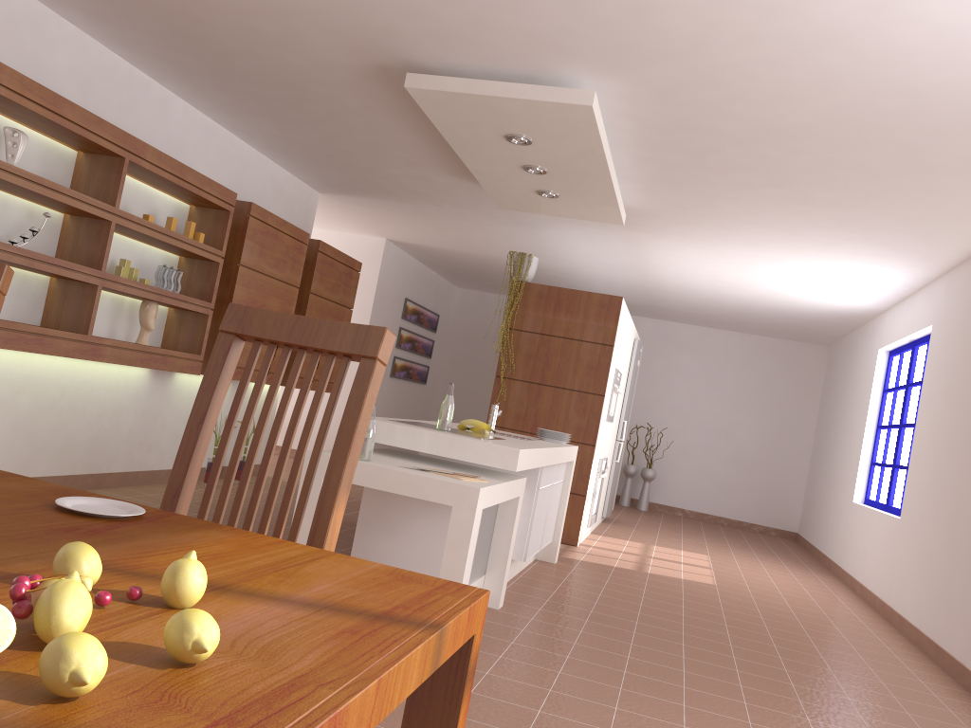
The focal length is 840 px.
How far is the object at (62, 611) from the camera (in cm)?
60.9
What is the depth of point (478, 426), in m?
4.571
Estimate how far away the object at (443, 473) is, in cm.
351.0
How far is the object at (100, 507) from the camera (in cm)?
108.8
